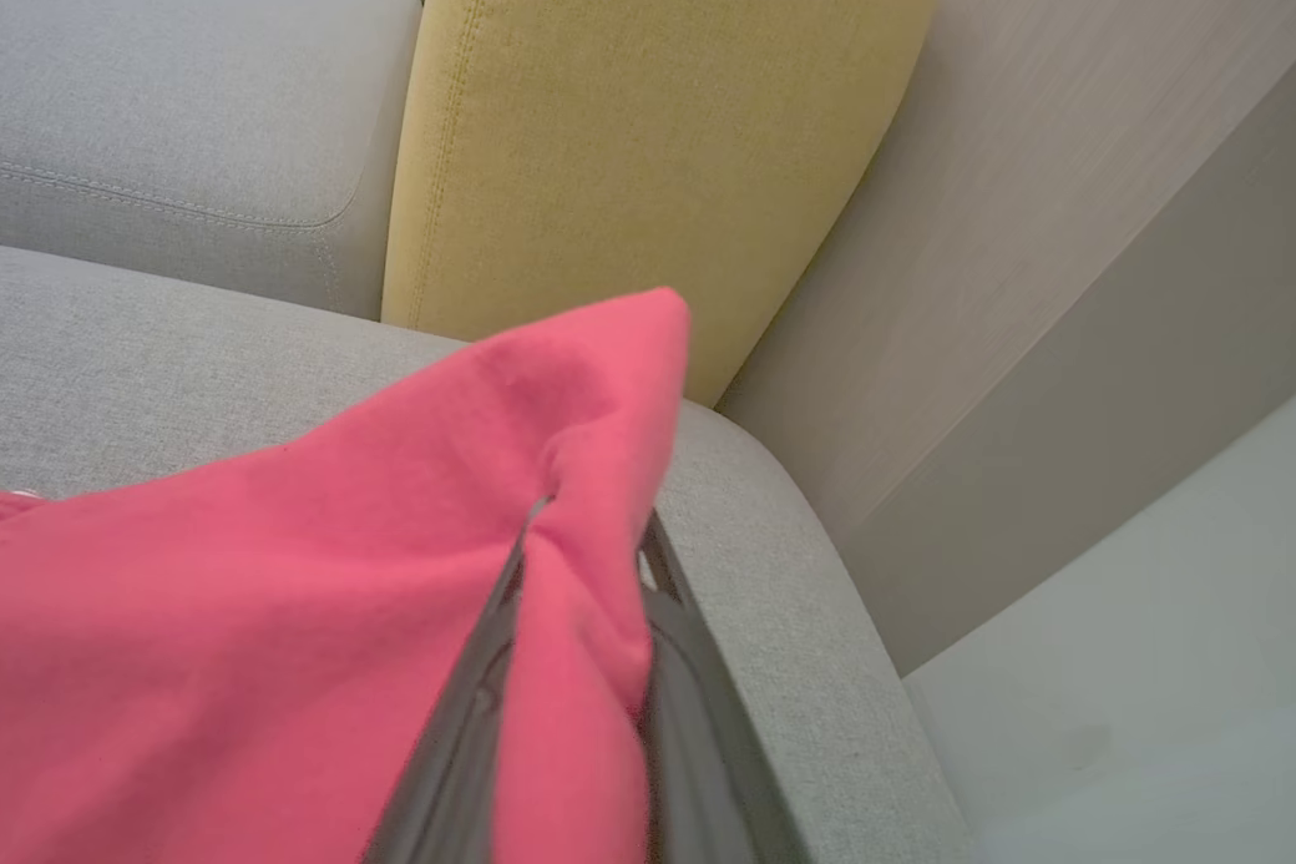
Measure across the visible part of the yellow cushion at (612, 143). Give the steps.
True span: about 30.6 cm
Opposite edges: (406, 102), (850, 191)
Apparent span = sqrt((850 - 406)^2 + (191 - 102)^2) = 453 px
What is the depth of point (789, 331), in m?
0.516
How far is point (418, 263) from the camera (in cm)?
44.8
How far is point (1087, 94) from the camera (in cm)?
31.3
